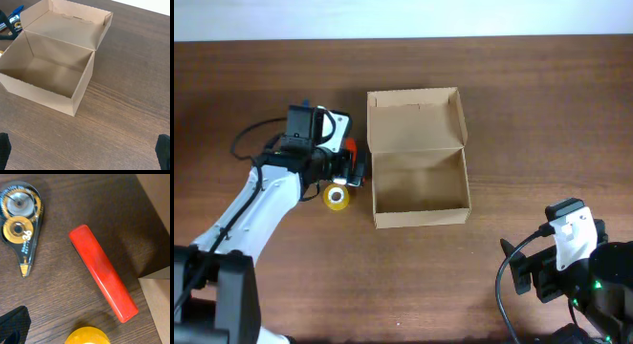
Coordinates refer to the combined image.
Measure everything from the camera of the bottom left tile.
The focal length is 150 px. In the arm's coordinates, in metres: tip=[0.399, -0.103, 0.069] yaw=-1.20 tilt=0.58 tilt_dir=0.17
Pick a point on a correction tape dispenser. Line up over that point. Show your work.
Correction tape dispenser: pixel (18, 226)
Where the gripper would land: (96, 296)
Error right in the picture ≈ -0.084 m
Error up in the picture ≈ 0.074 m
Picture right, in the arm's axes = (cos(yaw), sin(yaw)) = (cos(-1.20), sin(-1.20)) = (0.362, -0.932)
Picture up, in the arm's axes = (-sin(yaw), cos(yaw)) = (0.932, 0.362)
Move = error right × picture right + error up × picture up = -0.084 × (0.362, -0.932) + 0.074 × (0.932, 0.362) = (0.039, 0.105) m
Target = tip + move = (0.399, -0.103) + (0.039, 0.105) = (0.438, 0.002) m
Length of the move = √(0.039² + 0.105²) = 0.112 m
Lined up before moving (within 0.02 m)? 0.112 ≥ 0.02, so no
